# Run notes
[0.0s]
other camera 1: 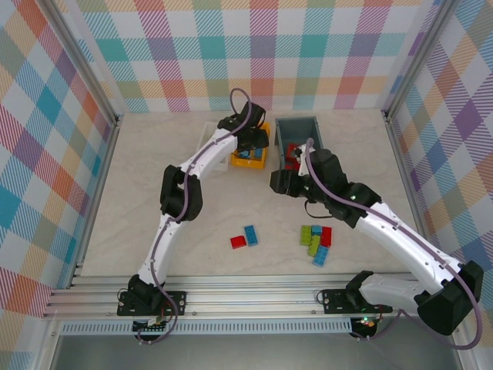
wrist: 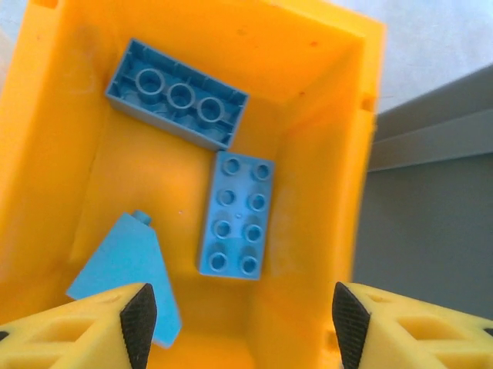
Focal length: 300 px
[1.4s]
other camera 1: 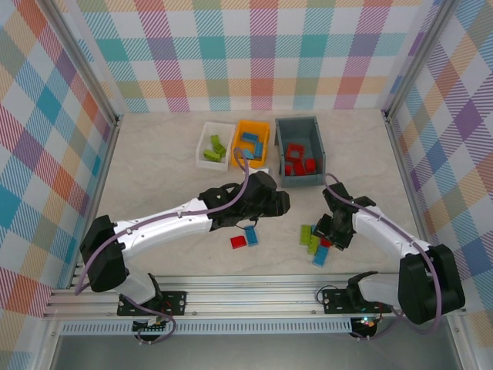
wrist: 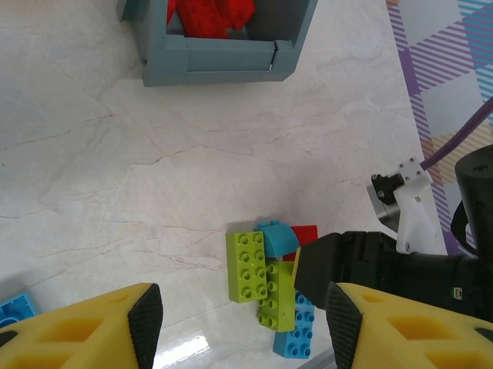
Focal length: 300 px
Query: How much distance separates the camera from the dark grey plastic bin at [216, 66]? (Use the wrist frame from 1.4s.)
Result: 262 millimeters
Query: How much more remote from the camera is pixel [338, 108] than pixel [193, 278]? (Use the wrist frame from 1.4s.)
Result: 137 millimeters
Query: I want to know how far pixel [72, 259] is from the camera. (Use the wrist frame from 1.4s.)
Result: 227 millimeters
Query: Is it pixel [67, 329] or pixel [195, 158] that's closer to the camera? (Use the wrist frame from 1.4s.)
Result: Pixel [67, 329]
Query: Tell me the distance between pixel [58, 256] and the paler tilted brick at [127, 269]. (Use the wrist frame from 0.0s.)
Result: 32 millimeters
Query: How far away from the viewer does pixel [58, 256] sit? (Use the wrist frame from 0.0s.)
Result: 131 millimeters
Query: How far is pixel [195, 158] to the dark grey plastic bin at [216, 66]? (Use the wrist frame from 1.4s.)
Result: 86 millimeters
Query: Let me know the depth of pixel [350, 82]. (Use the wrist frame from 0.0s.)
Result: 121 millimeters
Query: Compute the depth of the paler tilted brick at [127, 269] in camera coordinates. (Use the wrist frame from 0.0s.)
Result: 128 millimeters
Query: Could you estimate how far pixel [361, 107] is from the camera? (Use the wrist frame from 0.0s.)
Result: 117 millimeters
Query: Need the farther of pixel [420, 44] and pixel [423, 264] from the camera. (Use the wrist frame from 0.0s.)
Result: Pixel [420, 44]
